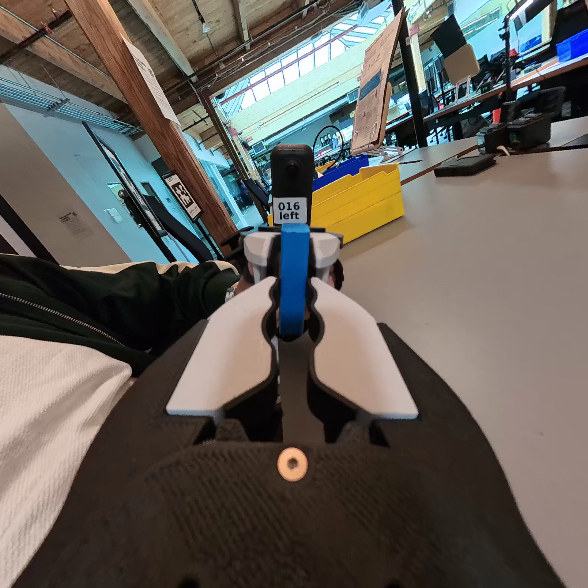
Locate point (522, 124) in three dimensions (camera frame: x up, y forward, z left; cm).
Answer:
(35.2, 51.2, -47.3)

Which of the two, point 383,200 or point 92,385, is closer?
point 92,385

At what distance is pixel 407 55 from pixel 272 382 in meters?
1.824

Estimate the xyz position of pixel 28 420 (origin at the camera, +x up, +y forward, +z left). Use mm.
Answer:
(-99, 193, 208)

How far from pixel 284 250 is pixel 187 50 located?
6295mm

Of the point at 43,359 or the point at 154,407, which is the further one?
the point at 43,359

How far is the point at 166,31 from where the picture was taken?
3518mm

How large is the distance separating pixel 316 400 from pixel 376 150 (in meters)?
1.364

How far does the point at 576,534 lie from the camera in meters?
0.109

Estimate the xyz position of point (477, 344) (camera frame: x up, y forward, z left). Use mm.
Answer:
(-42, 205, -153)

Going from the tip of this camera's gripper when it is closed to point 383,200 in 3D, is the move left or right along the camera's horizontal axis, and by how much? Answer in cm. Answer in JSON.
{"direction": "right", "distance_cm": 17.8}

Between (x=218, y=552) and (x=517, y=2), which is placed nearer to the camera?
(x=218, y=552)

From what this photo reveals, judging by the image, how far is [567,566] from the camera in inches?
4.09

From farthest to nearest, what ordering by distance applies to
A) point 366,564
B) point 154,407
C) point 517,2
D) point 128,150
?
point 128,150, point 517,2, point 154,407, point 366,564

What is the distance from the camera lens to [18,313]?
28.5 centimetres

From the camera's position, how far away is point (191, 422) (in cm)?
6.2

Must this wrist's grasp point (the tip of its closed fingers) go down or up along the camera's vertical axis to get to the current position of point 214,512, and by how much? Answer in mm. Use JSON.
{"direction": "down", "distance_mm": 46}

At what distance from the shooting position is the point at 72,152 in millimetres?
3529

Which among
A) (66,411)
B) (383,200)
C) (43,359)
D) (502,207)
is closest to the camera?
(66,411)

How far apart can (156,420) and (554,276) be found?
324 mm

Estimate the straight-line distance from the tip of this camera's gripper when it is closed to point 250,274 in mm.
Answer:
84

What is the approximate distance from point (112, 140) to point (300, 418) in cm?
595.4

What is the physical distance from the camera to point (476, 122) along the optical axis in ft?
8.927

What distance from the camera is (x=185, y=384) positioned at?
71 millimetres

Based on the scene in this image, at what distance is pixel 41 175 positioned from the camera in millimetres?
3132

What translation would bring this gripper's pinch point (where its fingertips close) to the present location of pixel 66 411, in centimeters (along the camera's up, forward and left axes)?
(-11.1, 7.3, 20.1)

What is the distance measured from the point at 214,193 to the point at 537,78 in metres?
2.165
